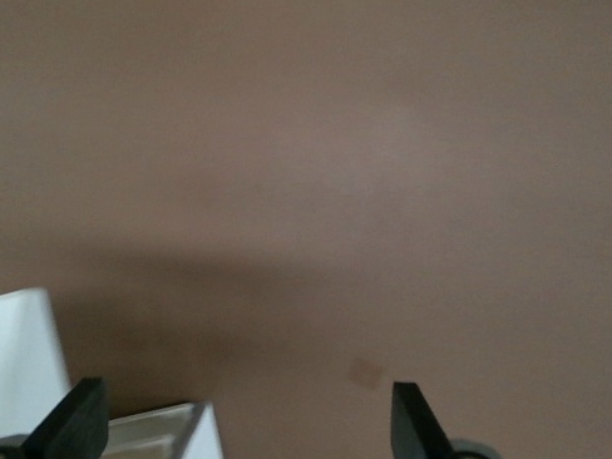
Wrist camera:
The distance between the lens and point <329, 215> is 45.1 cm.
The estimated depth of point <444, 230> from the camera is 45.4 cm.
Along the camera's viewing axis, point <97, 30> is 44.0 cm out.
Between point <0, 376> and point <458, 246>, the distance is 37.0 cm.
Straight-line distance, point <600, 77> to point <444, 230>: 20.2 cm.
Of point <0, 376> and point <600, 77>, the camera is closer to point <0, 376>.
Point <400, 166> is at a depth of 45.1 cm.
